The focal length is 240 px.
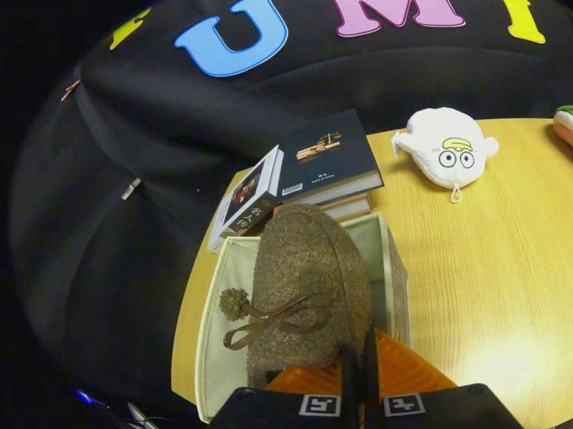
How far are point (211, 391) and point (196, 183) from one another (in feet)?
2.799

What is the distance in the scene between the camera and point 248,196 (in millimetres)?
510

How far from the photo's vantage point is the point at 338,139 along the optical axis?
42.6cm

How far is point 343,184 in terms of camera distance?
1.123 feet

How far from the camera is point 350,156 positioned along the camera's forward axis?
1.204ft

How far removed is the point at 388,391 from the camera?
63mm

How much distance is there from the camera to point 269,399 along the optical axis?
63mm

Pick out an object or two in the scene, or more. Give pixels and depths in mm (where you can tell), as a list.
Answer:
- white plush toy [447,148]: 316 mm
- brown bow [271,321]: 118 mm
- open storage box [208,343]: 227 mm
- pompom [234,303]
- fuzzy brown shoe [307,284]: 126 mm

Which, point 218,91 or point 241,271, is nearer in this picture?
point 241,271

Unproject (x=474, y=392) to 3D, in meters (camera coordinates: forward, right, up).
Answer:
(0.040, 0.057, -0.071)

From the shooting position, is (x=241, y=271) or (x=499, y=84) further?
(x=499, y=84)

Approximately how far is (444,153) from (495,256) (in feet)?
0.683

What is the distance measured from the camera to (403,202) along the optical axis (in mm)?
400

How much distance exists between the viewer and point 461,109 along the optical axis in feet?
1.716

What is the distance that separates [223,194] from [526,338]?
1.024m

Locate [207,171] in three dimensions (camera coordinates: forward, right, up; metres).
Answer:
(0.884, -0.313, 0.188)

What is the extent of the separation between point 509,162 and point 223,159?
85.3 centimetres

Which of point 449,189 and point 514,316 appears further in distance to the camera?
point 449,189
